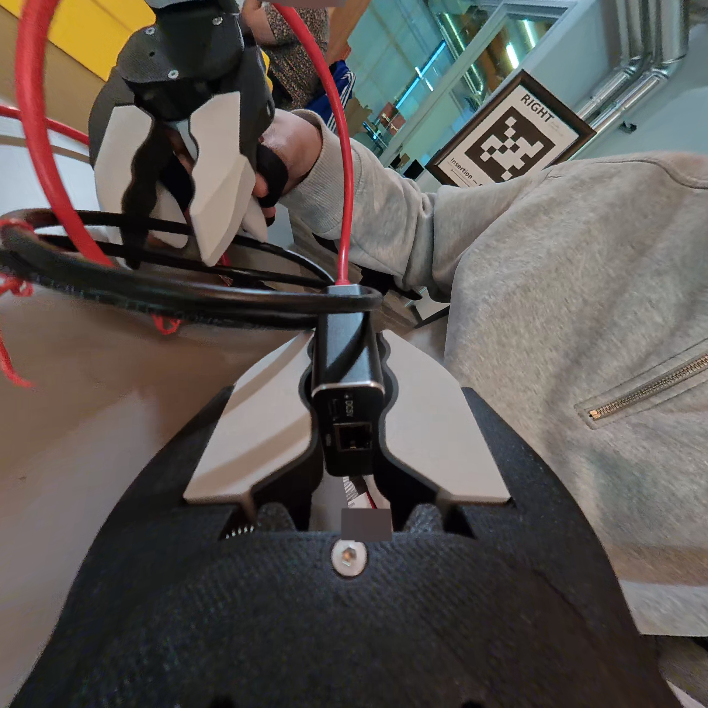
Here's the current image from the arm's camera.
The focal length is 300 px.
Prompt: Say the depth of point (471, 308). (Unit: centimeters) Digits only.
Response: 29.4

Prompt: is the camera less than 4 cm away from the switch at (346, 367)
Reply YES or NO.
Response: NO

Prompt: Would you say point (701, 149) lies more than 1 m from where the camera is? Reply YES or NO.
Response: YES

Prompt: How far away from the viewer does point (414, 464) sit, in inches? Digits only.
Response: 2.7

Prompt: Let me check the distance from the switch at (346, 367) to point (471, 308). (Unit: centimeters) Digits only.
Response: 24.2

